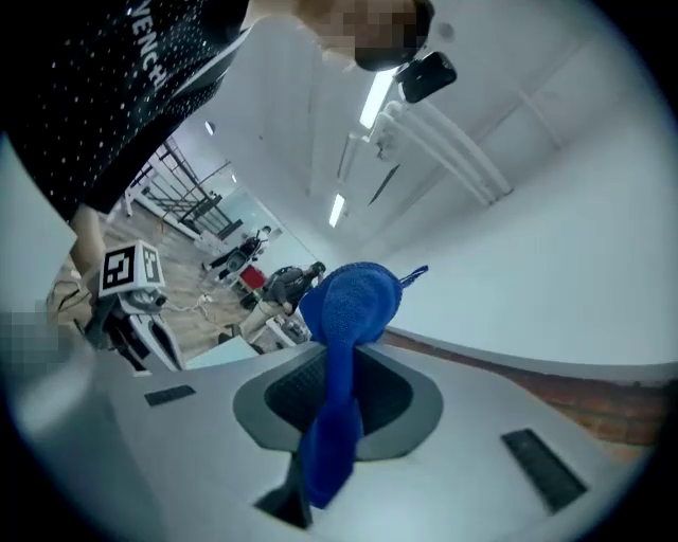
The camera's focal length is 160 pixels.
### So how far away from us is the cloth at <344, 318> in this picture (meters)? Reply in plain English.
The camera is separated from the cloth at <344, 318> by 0.104m.

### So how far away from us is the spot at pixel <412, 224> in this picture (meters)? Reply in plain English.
The camera is separated from the spot at pixel <412, 224> by 2.556m.

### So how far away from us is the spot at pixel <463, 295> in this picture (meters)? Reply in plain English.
The camera is separated from the spot at pixel <463, 295> by 0.725m.

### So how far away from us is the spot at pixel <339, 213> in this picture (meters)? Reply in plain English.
The camera is separated from the spot at pixel <339, 213> by 3.616m.

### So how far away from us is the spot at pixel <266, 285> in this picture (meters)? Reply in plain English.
The camera is separated from the spot at pixel <266, 285> by 1.827m.

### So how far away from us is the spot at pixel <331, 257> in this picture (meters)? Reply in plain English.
The camera is separated from the spot at pixel <331, 257> by 5.279m.

